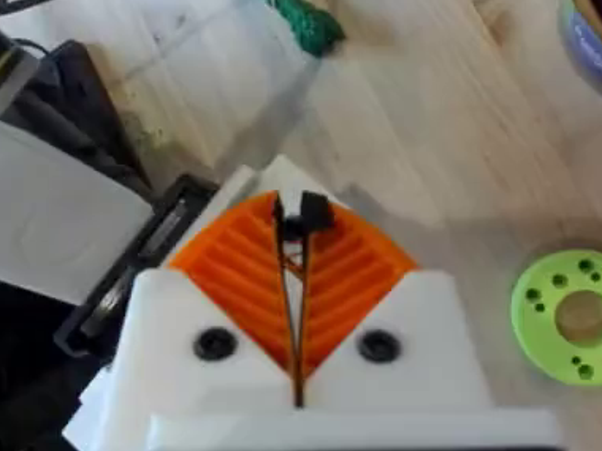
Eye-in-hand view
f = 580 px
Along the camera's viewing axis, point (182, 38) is 47 centimeters out.
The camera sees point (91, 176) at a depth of 24 centimeters.
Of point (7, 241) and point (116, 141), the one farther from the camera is point (116, 141).
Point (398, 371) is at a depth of 13 centimeters.
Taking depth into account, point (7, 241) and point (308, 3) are 29 centimeters apart.
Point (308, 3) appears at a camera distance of 43 centimeters.
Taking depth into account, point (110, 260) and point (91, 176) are 4 centimeters apart.
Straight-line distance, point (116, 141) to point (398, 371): 40 centimeters.
